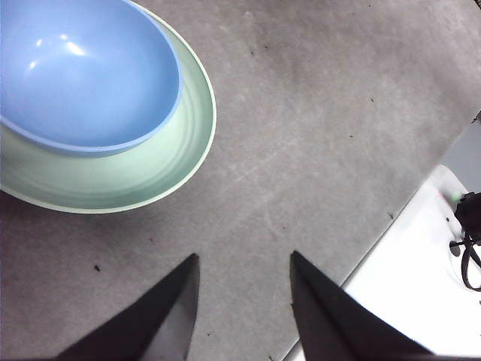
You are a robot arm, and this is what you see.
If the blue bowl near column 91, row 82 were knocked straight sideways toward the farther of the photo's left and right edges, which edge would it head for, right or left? right
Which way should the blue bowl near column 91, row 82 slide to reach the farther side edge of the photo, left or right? right
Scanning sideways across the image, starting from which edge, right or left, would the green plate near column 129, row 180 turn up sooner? left
